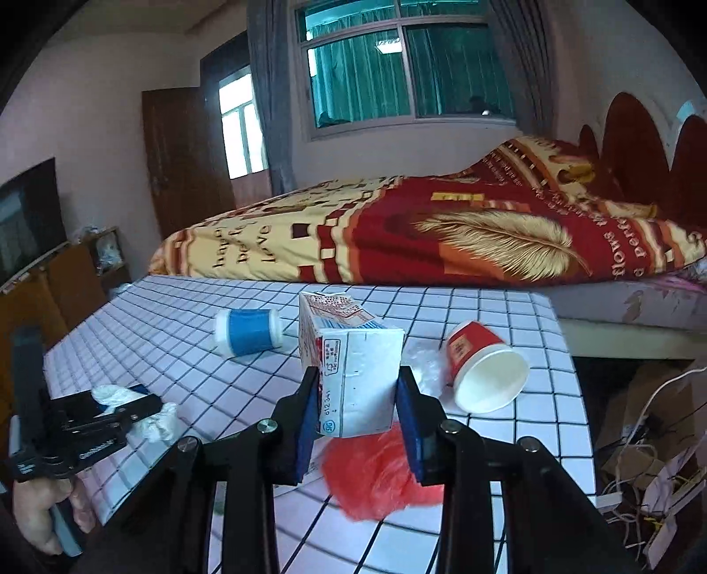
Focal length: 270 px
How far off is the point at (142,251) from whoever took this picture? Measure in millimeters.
The camera is 1805mm from the point at (142,251).

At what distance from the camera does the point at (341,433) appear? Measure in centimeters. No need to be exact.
I'd say 11cm.

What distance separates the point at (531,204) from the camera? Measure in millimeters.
Its depth is about 575mm.

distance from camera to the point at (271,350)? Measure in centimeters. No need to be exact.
Approximately 36cm.

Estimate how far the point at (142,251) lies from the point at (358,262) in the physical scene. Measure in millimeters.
Best guess: 2319mm.

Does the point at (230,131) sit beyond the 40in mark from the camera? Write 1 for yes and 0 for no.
1

